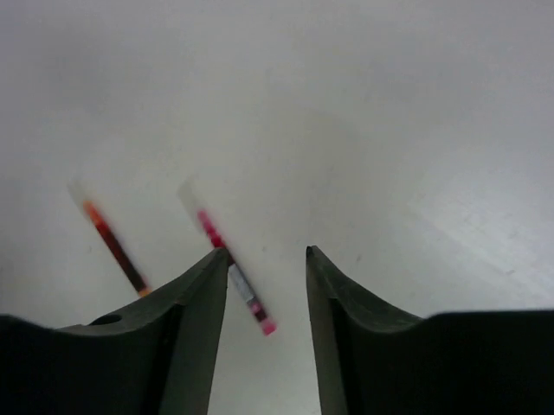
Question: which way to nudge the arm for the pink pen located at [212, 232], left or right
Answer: left

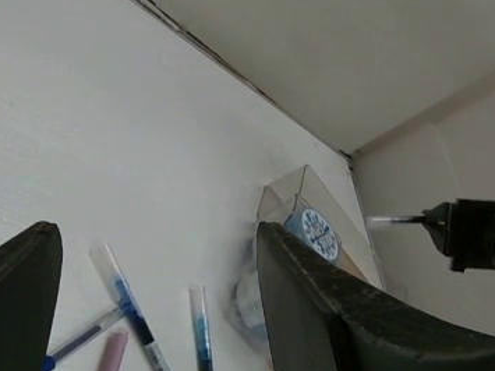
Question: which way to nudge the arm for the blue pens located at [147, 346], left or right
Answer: left

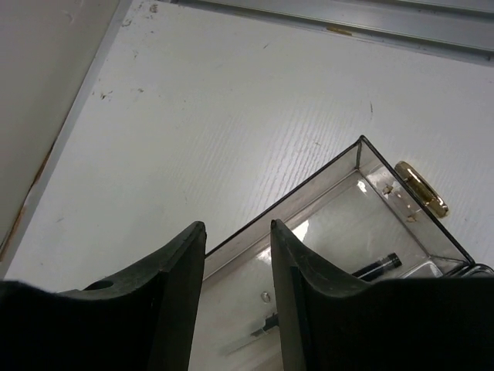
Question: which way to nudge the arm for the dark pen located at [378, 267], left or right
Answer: right

